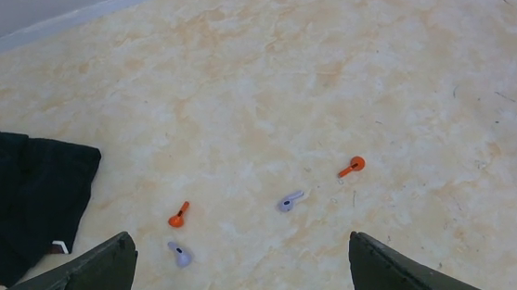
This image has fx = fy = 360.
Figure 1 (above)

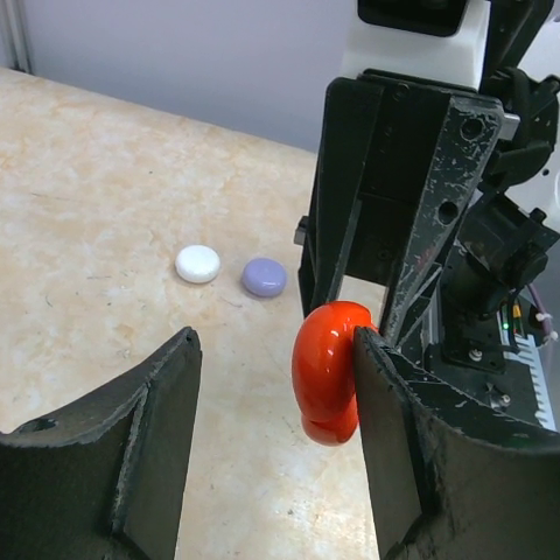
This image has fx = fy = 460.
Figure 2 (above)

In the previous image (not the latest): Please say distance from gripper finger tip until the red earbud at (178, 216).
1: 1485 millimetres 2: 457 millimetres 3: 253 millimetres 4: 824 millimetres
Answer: 3: 253 millimetres
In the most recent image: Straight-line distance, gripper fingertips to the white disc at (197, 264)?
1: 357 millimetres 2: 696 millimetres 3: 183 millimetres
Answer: 1: 357 millimetres
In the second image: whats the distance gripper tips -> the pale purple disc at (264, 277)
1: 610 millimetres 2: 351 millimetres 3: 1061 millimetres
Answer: 2: 351 millimetres
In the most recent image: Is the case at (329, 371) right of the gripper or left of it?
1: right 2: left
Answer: 1: right
